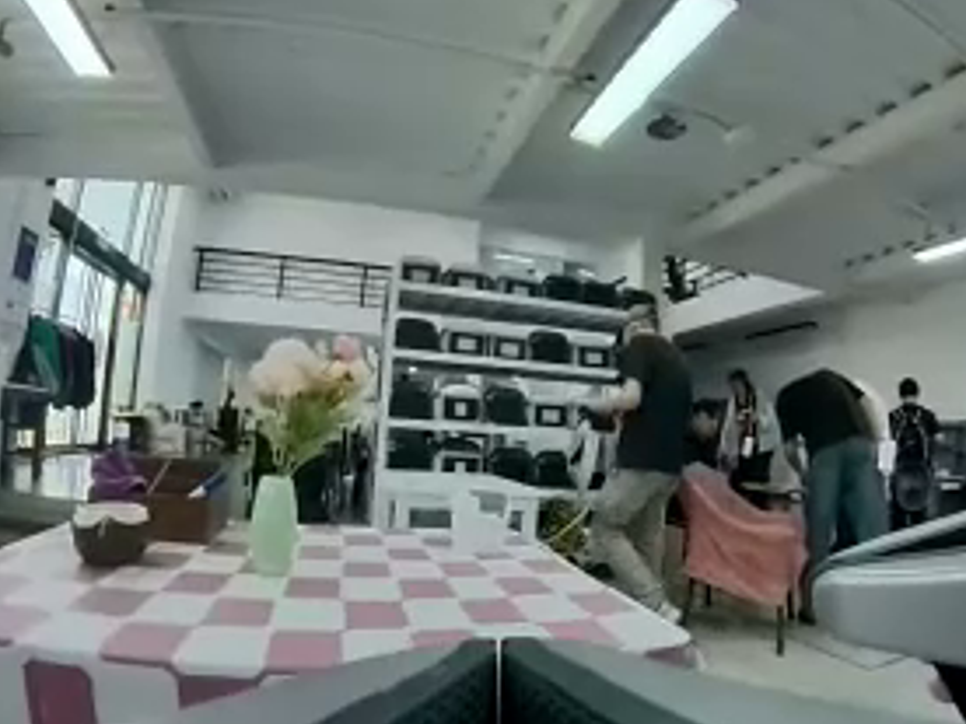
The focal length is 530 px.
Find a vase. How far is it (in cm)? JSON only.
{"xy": [271, 547], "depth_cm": 60.3}
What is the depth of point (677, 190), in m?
3.810
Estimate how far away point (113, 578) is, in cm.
50.5
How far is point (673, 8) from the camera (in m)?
1.630
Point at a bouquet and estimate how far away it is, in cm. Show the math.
Position in the image: (309, 389)
Edges: (265, 354), (342, 431)
Size in pixels = √((342 − 265)² + (431 − 354)²) = 109 px
Real size ≈ 13.8 cm
Distance = focal length × real size / size in pixels = 530 × 13.8 / 109 = 67.1 cm
